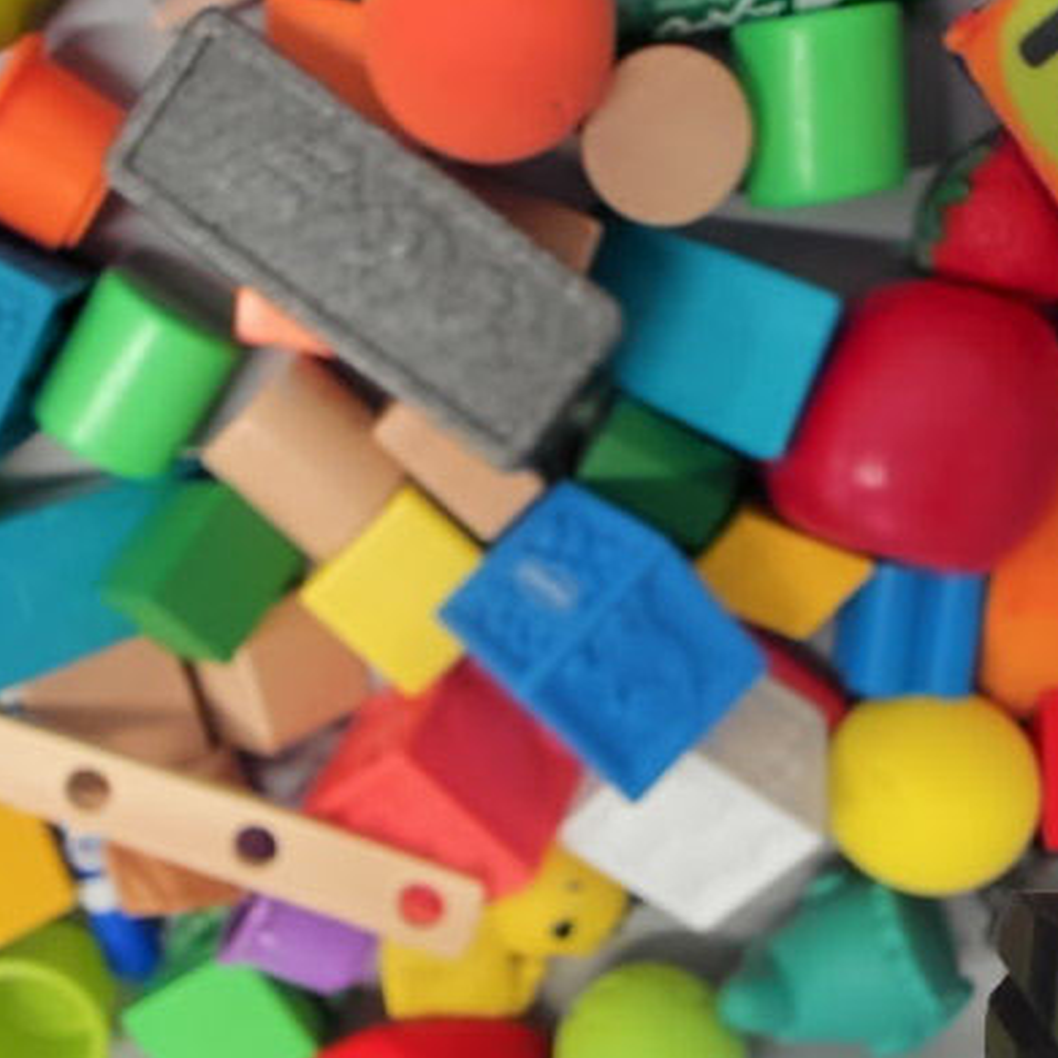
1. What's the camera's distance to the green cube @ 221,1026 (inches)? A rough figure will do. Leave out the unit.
18
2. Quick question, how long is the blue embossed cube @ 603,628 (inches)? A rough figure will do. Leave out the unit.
3
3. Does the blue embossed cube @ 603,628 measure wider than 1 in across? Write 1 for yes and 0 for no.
1
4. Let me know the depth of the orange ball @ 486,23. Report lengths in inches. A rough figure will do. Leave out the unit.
12
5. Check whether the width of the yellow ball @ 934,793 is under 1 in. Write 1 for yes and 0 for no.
0
